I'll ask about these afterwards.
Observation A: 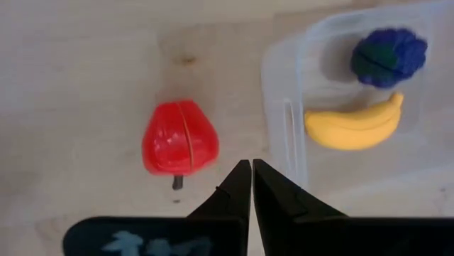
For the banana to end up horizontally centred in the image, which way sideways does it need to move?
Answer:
Left
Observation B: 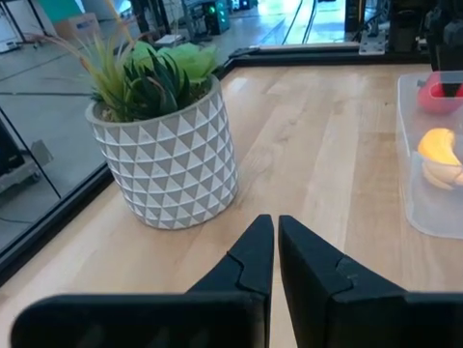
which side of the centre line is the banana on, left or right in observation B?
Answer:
Right
